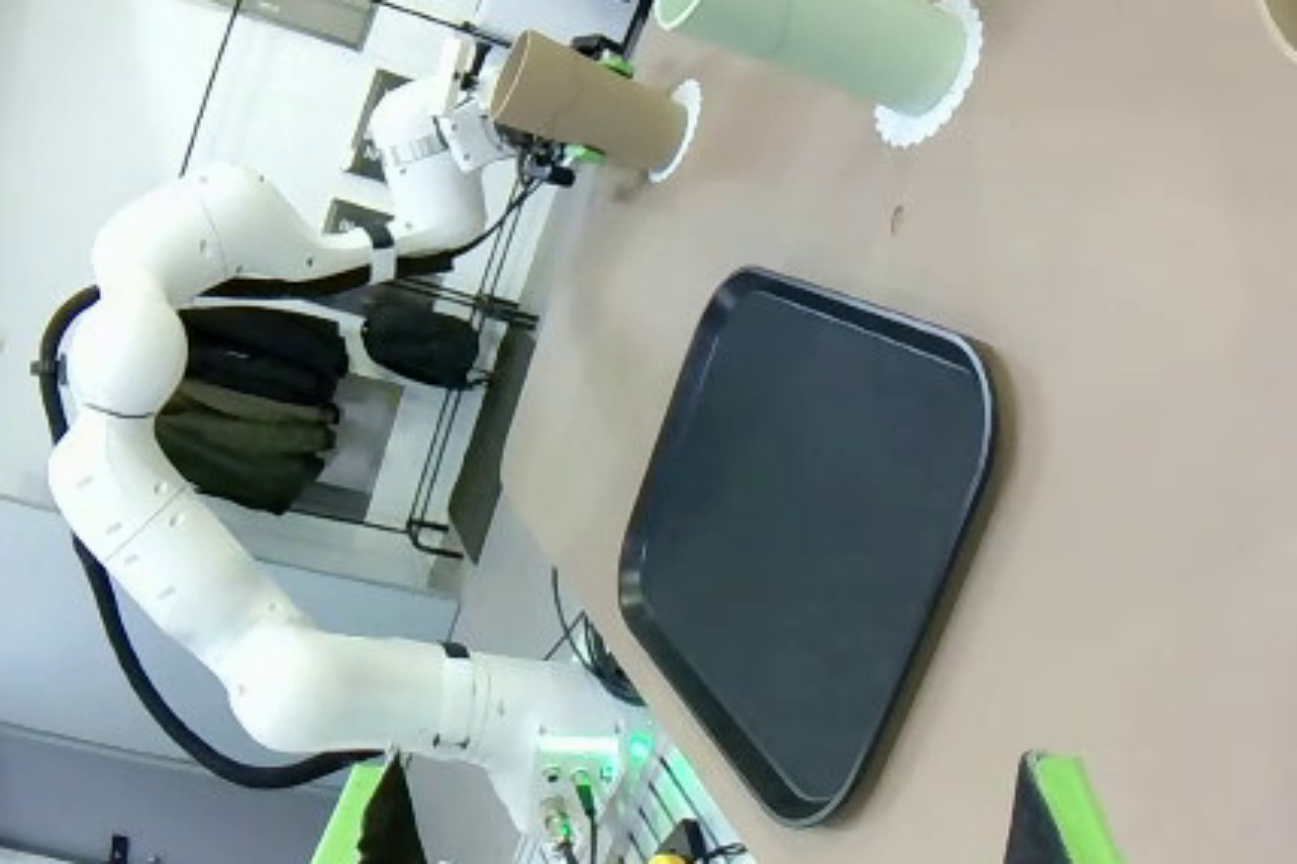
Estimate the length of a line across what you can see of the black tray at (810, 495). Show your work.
Physical span ≈ 26.5 cm
Opposite edges: (717, 740), (878, 309)
Span in the image = √((878 - 717)² + (740 - 309)²) = 460 px
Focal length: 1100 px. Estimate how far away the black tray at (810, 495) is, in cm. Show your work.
Distance = focal length × physical span / span in the image = 1100 × 26.5 / 460 = 63.4 cm
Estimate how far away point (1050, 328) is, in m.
0.472
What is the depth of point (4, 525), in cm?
364.6
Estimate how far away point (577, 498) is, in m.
0.946
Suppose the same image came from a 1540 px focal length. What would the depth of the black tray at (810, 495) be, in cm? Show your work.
Distance = focal length × physical span / span in the image = 1540 × 26.5 / 460 = 88.7 cm
